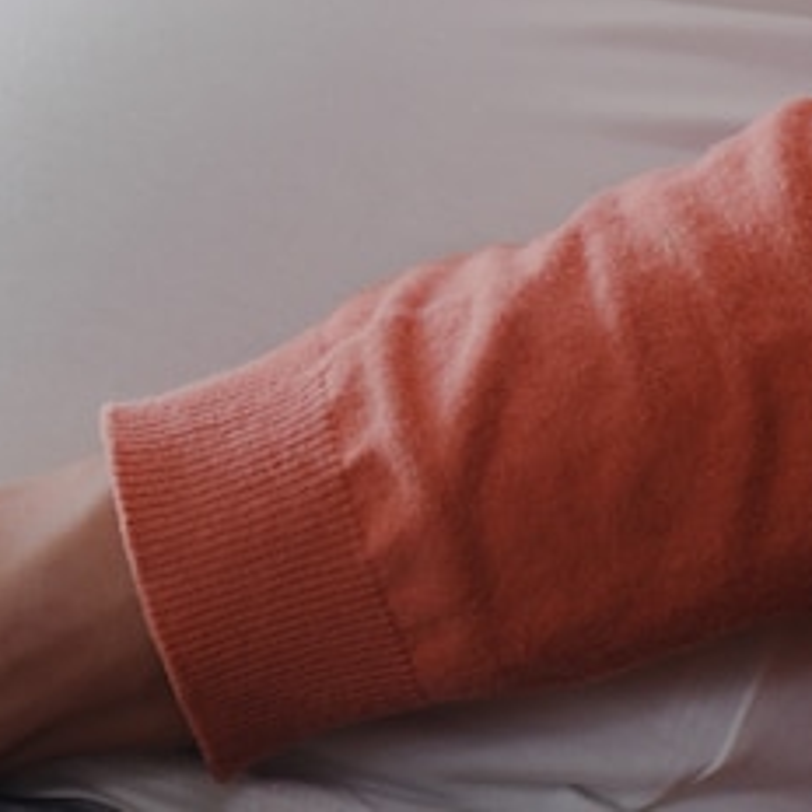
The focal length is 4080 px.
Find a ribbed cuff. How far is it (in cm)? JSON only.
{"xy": [253, 561], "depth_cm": 94.3}
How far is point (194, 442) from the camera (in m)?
0.95
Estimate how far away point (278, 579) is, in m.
0.94
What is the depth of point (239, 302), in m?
1.02
